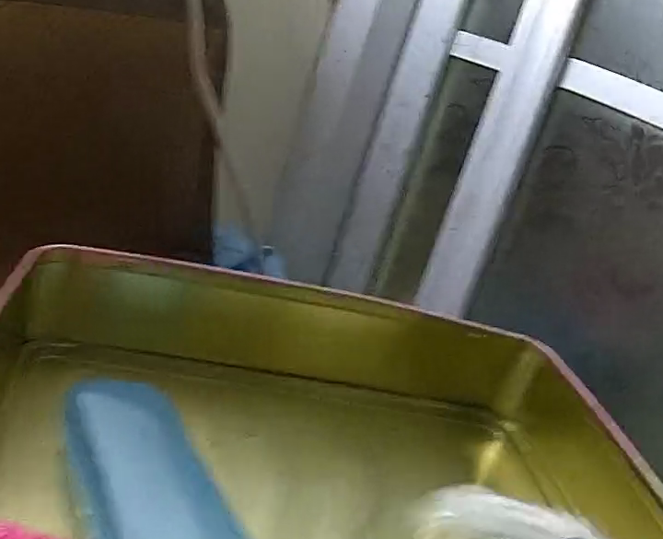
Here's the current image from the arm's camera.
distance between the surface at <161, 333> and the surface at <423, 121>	11.8 in.
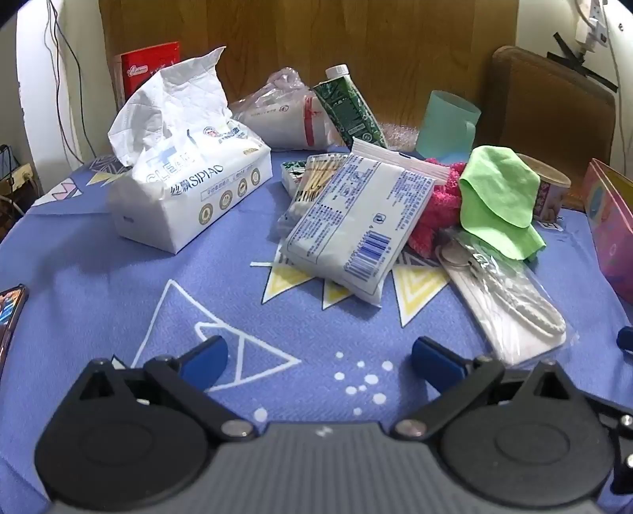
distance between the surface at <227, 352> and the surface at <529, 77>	22.6 in.
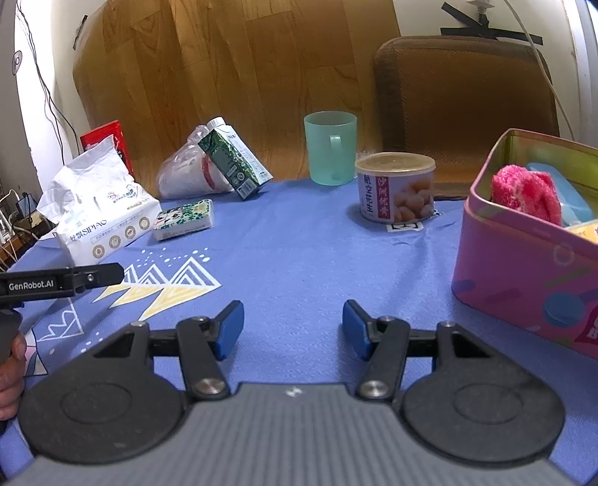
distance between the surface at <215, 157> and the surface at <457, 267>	13.9 in.
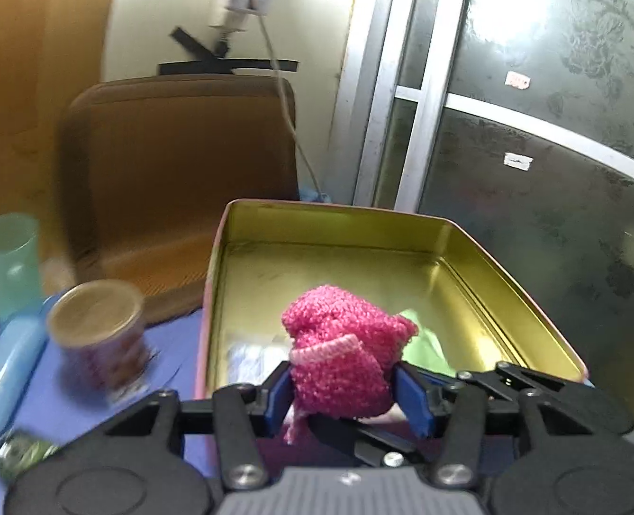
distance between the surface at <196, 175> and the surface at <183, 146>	1.8 in.
